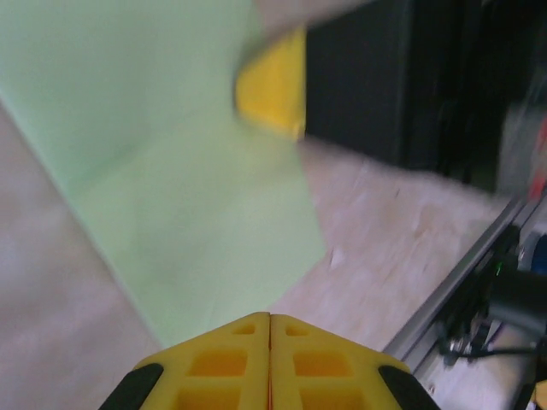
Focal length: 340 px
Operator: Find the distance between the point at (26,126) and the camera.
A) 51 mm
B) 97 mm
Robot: B
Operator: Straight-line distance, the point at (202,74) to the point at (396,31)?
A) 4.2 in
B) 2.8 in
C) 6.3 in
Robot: B
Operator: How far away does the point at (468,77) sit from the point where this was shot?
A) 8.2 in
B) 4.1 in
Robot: B
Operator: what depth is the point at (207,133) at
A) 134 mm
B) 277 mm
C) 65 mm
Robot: A
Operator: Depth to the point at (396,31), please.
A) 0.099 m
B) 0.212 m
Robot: A
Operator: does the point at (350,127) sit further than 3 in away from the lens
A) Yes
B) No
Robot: A
